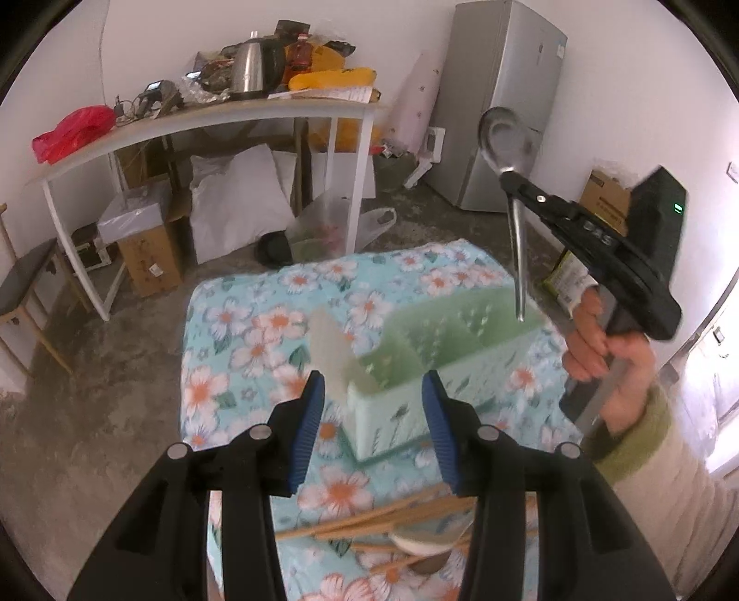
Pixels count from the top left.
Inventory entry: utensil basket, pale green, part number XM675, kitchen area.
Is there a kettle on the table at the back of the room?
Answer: Yes, there is.
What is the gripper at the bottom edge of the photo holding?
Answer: Nothing, its jaws are empty.
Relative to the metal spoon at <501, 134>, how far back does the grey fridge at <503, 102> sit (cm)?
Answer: 107.5 cm
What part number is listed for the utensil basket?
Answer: The part number listed is XM675.
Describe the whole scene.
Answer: A table with a blue floral cloth holds a pale green divided basket, with wooden sticks and spoons lying in front of it. On the right, a hand works a black device near a shiny metal utensil above the basket. Behind are a cluttered curved table, cardboard boxes, bags and a grey fridge on a bare concrete floor.
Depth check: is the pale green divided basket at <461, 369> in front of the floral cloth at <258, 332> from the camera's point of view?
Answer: yes
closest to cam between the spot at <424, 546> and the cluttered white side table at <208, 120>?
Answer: the spot at <424, 546>
